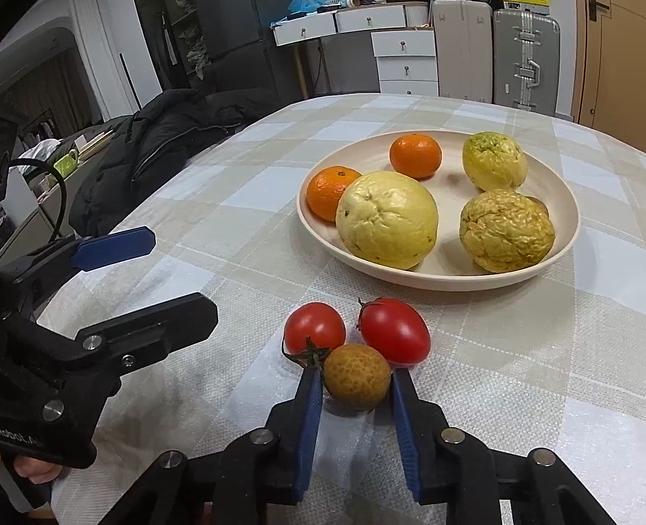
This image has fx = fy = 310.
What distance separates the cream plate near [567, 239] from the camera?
It's roughly 14.4 cm from the lens.
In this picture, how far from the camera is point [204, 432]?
I'd estimate 12.6 cm.
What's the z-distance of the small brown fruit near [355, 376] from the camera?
10.8 cm.
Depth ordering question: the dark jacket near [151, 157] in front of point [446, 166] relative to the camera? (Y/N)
N
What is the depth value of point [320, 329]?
12.9 cm or so.
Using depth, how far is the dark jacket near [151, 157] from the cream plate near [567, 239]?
Looks like 77.8 cm.
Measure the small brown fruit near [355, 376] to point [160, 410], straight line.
About 11.5 cm apart.
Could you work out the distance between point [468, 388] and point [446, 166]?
My estimate is 20.2 cm.
